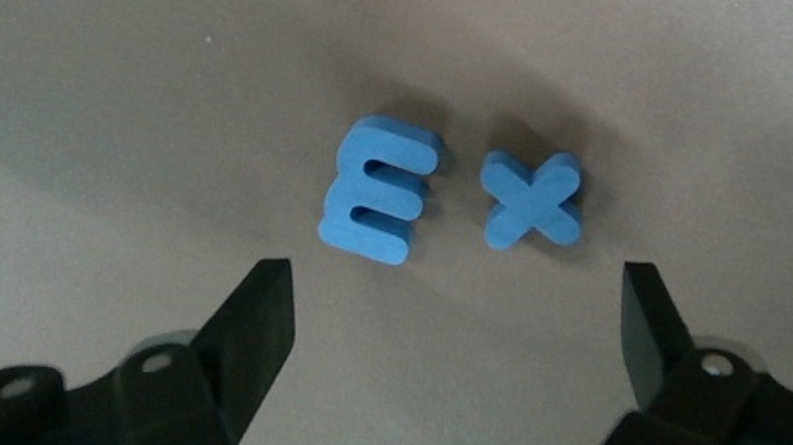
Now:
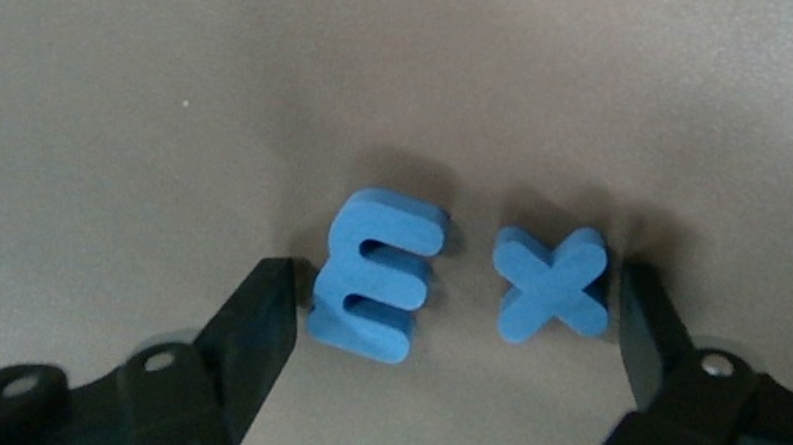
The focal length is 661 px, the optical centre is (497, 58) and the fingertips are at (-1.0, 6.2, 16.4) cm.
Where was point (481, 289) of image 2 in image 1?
[470, 203]
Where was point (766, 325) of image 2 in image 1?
[718, 239]
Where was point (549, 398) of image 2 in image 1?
[530, 298]
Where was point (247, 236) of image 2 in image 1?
[263, 158]
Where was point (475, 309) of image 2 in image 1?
[465, 219]
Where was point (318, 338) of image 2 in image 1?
[329, 242]
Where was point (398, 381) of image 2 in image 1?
[398, 280]
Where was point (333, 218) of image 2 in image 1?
[341, 141]
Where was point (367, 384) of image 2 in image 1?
[372, 282]
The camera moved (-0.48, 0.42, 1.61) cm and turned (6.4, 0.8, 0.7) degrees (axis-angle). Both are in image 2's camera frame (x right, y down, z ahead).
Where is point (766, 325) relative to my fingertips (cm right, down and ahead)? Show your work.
Same point in image 1: (718, 239)
Lens distortion: small
With the camera's turn undone = (718, 239) rotated by (-6.4, -0.8, -0.7) degrees = (719, 317)
Parallax in x = 719 − 766 = -47 px
Pixels from centre = 719 − 497 = 222 px
Depth = (focal length × move right − pixels from centre × move ahead) / parallax = (661 × (-0.48) − 222 × 1.61) / (-47) = (-317.28 − 357.42) / (-47) = -674.7 / (-47) = 14.4 cm
Right of the camera = (x − centre x) × depth / focal length = (766 − 497) × 14.4 / 661 = 5.9 cm
Down from the camera = (y − centre y) × depth / focal length = (325 − 58) × 14.4 / 661 = 5.8 cm
Offset = (right, down, depth) − fingertips = (5.9, 5.8, 14.4) − (-1.0, 6.2, 16.4) = (6.9, -0.4, -2.0) cm
Would the fingertips close on that exact spot? no
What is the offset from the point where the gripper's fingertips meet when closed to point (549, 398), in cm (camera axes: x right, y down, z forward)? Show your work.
Same point in image 1: (530, 298)
Lens distortion: small
With the camera's turn undone = (530, 298) rotated by (-6.4, -0.8, -0.7) degrees = (526, 385)
Parallax in x = 526 − 549 = -23 px
Pixels from centre = 526 − 497 = 29 px
Depth = (focal length × move right − pixels from centre × move ahead) / parallax = (661 × (-0.48) − 29 × 1.61) / (-23) = (-317.28 − 46.69) / (-23) = -363.97 / (-23) = 15.8 cm
Right of the camera = (x − centre x) × depth / focal length = (549 − 497) × 15.8 / 661 = 1.2 cm
Down from the camera = (y − centre y) × depth / focal length = (398 − 58) × 15.8 / 661 = 8.1 cm
Offset = (right, down, depth) − fingertips = (1.2, 8.1, 15.8) − (-1.0, 6.2, 16.4) = (2.2, 1.9, -0.6) cm
Would the fingertips close on that exact spot? no
